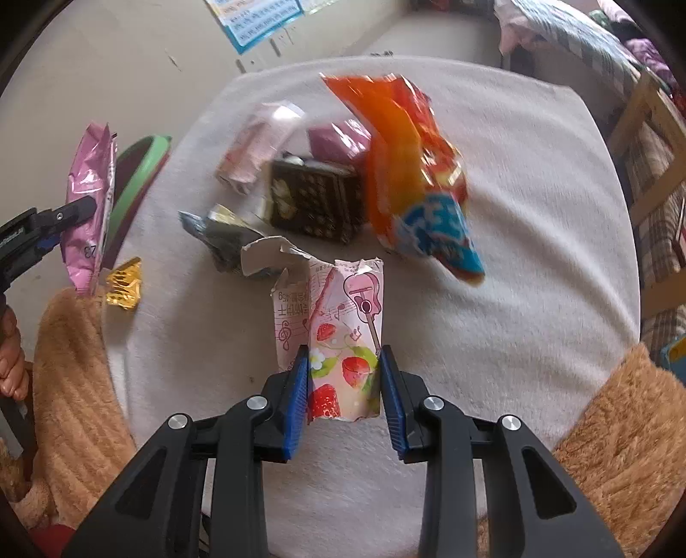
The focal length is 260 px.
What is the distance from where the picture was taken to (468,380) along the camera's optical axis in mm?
134

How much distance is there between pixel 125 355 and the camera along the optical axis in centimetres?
20.3

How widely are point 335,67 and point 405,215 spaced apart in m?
0.28

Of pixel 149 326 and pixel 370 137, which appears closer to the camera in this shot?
pixel 370 137

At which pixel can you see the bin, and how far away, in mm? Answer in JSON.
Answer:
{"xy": [141, 172], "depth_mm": 240}

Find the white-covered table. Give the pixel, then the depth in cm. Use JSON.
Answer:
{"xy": [515, 257], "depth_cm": 14.6}

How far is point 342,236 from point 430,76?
0.23 metres

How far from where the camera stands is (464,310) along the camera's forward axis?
14.6 cm

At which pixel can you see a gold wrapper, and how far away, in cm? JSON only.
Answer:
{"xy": [124, 283], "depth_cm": 20.4}

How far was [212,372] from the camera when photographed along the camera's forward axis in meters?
0.17

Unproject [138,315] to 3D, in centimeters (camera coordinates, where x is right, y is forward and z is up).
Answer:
(-21.4, 21.2, -2.7)

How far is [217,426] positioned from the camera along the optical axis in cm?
6.7

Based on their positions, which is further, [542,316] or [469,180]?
[469,180]

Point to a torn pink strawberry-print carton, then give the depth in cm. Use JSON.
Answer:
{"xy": [343, 309], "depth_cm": 11.3}

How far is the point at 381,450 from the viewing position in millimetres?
134

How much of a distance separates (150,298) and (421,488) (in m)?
0.28

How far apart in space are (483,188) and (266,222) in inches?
6.45

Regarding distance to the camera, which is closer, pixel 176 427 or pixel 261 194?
pixel 176 427

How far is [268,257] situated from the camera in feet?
0.42

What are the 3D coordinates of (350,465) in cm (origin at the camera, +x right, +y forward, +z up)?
(0.5, 13.6, -10.7)

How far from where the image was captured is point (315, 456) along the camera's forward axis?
142mm

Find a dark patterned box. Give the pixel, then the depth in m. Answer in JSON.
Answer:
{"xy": [313, 201], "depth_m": 0.157}
